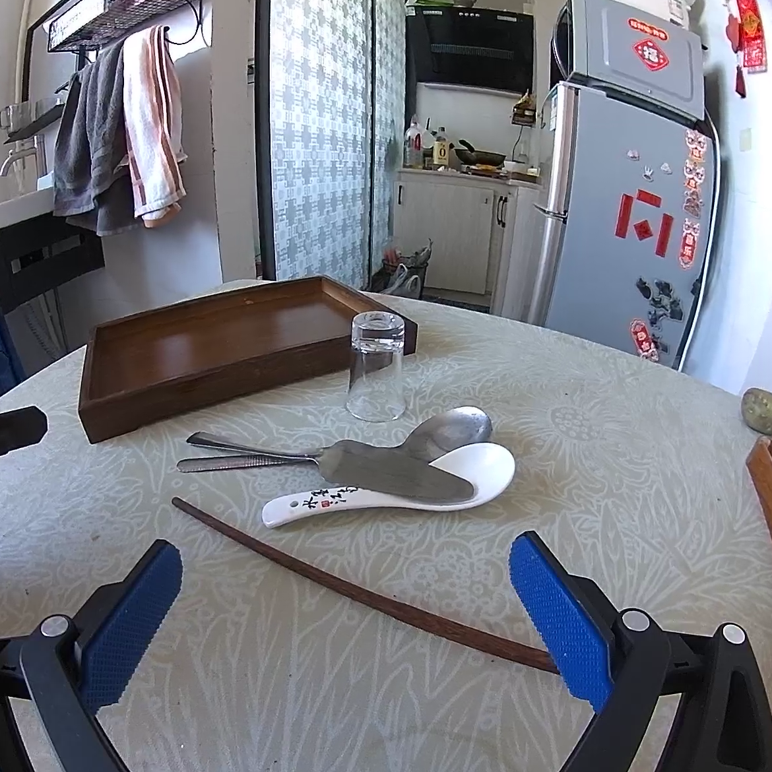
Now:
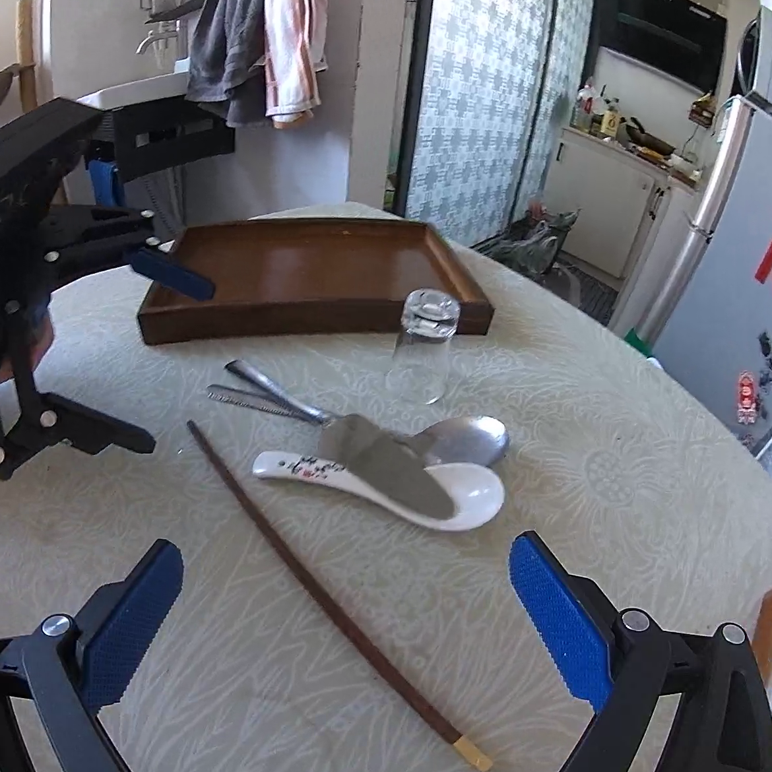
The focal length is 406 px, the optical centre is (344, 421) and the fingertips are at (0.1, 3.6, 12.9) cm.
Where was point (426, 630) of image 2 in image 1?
[508, 599]
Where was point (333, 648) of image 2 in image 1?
[437, 654]
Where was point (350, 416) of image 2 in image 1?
[339, 443]
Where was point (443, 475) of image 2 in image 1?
[449, 463]
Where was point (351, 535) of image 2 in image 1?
[392, 547]
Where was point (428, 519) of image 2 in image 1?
[457, 503]
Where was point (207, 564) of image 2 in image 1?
[261, 630]
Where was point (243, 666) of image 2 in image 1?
[357, 717]
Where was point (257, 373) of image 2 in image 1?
[224, 437]
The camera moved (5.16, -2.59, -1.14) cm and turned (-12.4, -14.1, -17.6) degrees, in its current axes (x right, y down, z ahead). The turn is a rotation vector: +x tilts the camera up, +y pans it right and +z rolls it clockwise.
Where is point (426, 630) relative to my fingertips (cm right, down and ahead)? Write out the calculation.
In image 1: (508, 599)
Lens distortion: large, but it has little effect on this depth
With the camera's turn undone = (508, 599) rotated by (12.4, 14.1, 17.6) degrees = (563, 574)
Disparity in x = 563 - 426 = 137 px
Pixels from centre = 563 - 344 = 219 px
Depth = (focal length * move right - pixels from centre * move ahead) / disparity = (406 * 5.16 - 219 * (-1.14)) / 137 = (2094.96 - (-249.66)) / 137 = 2344.62 / 137 = 17.1 cm
Right of the camera ≈ 3.8 cm
Down from the camera ≈ 9.9 cm
Offset = (right, down, depth) - fingertips = (3.8, 9.9, 17.1) - (0.1, 3.6, 12.9) = (3.7, 6.3, 4.2) cm
Between the fingers? no
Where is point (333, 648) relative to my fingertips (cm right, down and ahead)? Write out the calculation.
In image 1: (437, 654)
Lens distortion: large, but it has little effect on this depth
With the camera's turn undone = (437, 654) rotated by (12.4, 14.1, 17.6) degrees = (471, 591)
Disparity in x = 471 - 333 = 138 px
Pixels from centre = 471 - 344 = 127 px
Depth = (focal length * move right - pixels from centre * move ahead) / disparity = (406 * 5.16 - 127 * (-1.14)) / 138 = (2094.96 - (-144.78)) / 138 = 2239.74 / 138 = 16.2 cm
Right of the camera ≈ -0.5 cm
Down from the camera ≈ 10.2 cm
Offset = (right, down, depth) - fingertips = (-0.5, 10.2, 16.2) - (0.1, 3.6, 12.9) = (-0.6, 6.6, 3.3) cm
Between the fingers? no
